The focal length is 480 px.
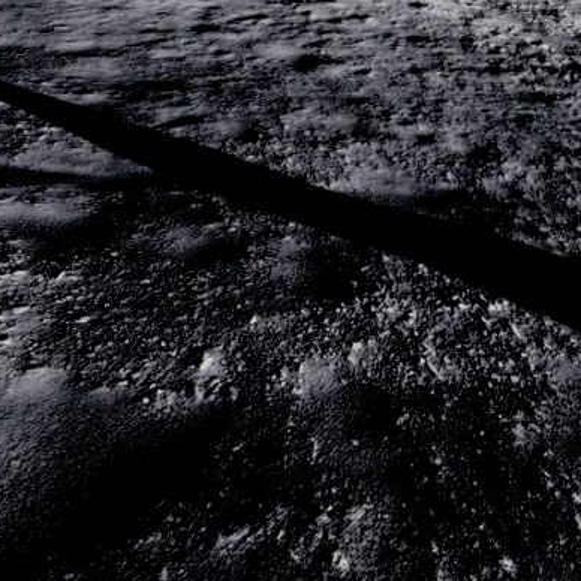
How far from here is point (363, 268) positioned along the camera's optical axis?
4.31m

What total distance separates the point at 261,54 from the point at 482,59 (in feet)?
24.6

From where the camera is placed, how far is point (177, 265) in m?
3.87

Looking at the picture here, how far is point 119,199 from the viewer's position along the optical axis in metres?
4.98

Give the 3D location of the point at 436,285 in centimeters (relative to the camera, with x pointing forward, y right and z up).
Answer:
(428, 130, 3)

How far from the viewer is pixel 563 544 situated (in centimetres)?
208

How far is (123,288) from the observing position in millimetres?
3450

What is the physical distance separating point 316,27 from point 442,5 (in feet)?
27.0

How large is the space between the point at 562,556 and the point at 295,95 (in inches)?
357

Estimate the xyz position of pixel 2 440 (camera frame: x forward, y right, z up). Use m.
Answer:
(2.07, -1.26, -0.66)

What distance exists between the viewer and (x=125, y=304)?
128 inches

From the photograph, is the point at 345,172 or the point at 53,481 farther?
the point at 345,172

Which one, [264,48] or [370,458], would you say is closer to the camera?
[370,458]

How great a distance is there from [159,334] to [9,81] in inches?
269

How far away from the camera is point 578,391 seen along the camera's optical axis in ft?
11.0

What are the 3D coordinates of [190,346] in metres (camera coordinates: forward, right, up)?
(2.95, -0.61, -0.35)

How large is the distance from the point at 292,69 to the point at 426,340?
9.65m

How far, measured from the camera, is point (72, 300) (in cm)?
320

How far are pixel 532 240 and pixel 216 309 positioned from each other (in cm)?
425

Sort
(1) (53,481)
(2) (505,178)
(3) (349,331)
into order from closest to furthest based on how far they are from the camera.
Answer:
(1) (53,481) → (3) (349,331) → (2) (505,178)

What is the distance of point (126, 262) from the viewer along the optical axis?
3.80 metres

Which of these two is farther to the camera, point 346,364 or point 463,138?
point 463,138

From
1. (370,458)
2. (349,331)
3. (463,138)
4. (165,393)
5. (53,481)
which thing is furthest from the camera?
(463,138)
